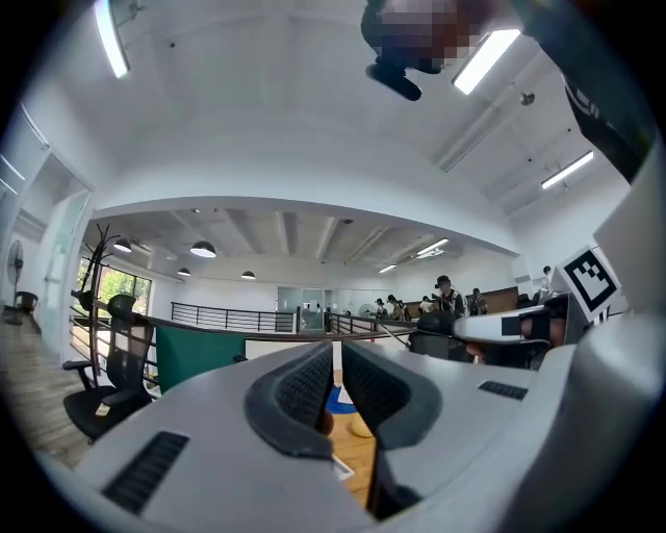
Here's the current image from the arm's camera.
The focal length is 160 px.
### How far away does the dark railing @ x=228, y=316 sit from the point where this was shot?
Approx. 4887 millimeters.

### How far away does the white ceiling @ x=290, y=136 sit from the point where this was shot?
Approx. 1546 millimeters.

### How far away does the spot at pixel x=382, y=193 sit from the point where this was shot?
Approx. 1578 millimeters.

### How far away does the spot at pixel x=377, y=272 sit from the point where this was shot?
Approx. 5529 millimeters.

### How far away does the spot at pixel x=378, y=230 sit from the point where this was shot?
Approx. 4106 millimeters.

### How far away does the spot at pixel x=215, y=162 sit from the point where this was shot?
Approx. 1255 millimeters.

